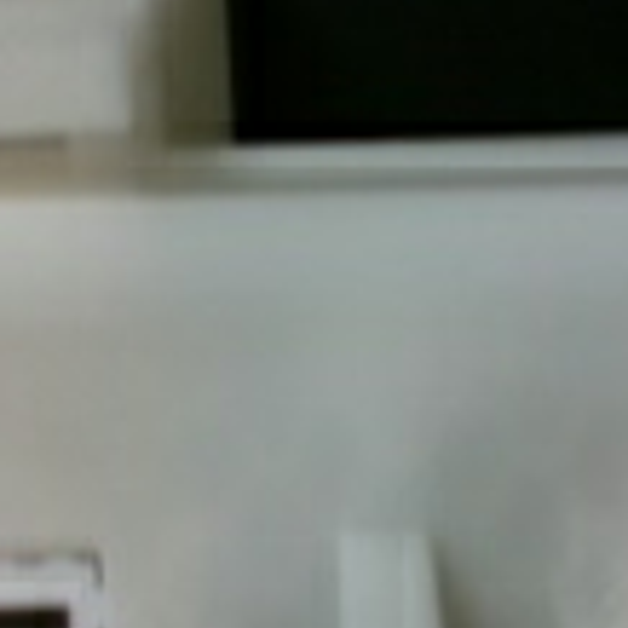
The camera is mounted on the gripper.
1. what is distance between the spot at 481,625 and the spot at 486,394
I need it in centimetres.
They're about 1.2 centimeters apart.
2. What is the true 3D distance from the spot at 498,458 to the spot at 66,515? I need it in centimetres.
approx 3.4 centimeters
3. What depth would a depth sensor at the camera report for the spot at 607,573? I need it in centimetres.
I'd estimate 7.4 centimeters.
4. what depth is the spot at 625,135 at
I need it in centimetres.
It's about 12.8 centimeters away.
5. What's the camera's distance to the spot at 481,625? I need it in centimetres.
Depth: 7.5 centimeters.
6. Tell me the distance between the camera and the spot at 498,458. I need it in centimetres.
7.2 centimeters from the camera.
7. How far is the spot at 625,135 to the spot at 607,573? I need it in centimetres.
Just about 6.3 centimeters.
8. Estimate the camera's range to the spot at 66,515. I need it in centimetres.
The camera is 7.2 centimeters from the spot at 66,515.
